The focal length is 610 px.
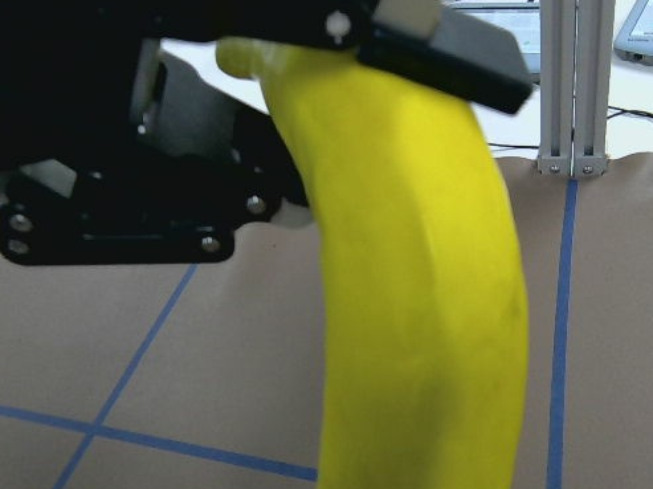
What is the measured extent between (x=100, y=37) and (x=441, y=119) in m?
0.074

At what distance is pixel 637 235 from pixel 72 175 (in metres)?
0.543

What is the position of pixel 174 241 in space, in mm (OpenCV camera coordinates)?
(-46, -1, 185)

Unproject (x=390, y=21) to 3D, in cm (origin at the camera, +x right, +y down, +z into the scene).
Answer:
(1.3, -4.6, 12.8)

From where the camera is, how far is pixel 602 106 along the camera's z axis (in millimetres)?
588

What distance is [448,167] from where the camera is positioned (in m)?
0.121

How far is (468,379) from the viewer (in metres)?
0.114

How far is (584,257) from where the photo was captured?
0.568 m

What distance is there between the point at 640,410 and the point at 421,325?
0.414m

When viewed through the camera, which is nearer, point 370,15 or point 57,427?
point 370,15

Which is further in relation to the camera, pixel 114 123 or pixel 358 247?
pixel 114 123

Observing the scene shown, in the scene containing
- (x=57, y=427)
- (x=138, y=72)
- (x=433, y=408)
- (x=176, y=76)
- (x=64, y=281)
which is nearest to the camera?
(x=433, y=408)

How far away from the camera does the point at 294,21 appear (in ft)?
0.415

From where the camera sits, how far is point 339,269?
0.409 ft

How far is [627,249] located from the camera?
1.843 feet

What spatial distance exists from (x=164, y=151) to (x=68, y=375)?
1.755 ft

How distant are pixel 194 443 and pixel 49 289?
12.86 inches

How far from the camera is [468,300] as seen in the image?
0.374ft

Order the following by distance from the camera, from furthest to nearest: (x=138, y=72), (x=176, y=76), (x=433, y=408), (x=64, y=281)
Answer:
(x=64, y=281), (x=176, y=76), (x=138, y=72), (x=433, y=408)

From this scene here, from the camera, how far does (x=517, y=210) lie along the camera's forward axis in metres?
0.637

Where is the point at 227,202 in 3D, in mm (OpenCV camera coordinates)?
(-29, -13, 181)

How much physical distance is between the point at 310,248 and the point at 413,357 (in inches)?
22.09
